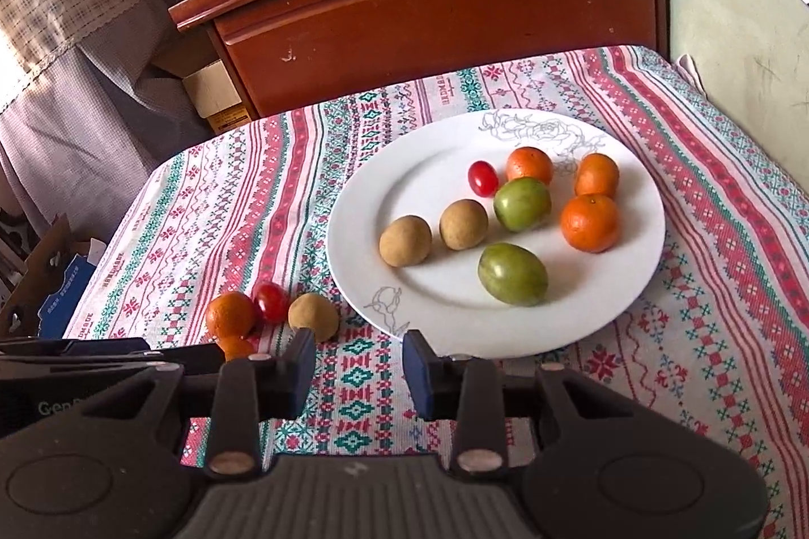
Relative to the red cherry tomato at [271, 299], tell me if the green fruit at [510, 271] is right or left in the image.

right

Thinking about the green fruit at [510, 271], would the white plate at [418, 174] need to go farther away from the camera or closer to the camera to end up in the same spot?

closer

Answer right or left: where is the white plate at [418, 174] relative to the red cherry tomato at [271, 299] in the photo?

right

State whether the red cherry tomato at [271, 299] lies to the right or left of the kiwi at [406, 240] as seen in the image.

left

